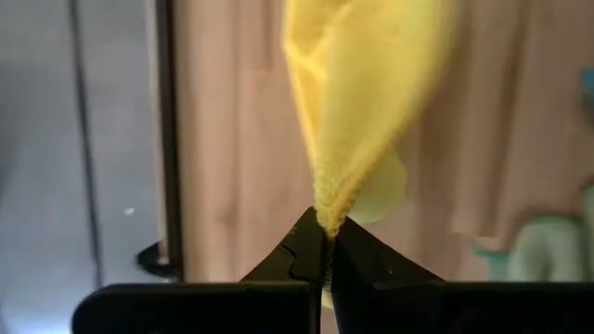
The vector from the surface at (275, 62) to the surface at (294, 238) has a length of 12.7 in.
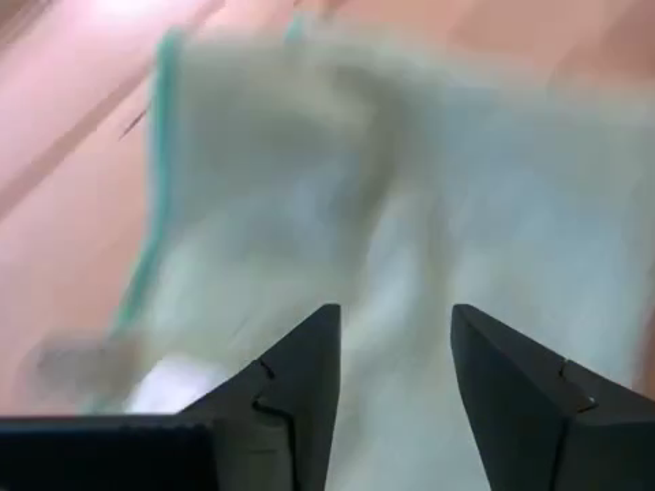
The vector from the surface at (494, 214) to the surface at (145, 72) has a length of 6.5 in.
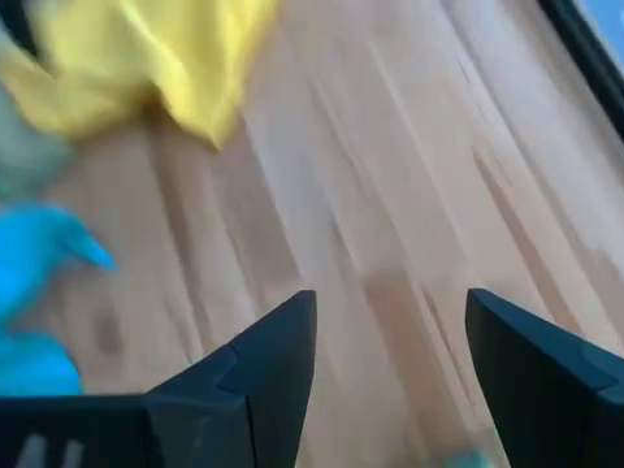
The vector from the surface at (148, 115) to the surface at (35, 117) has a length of 3.4 in.
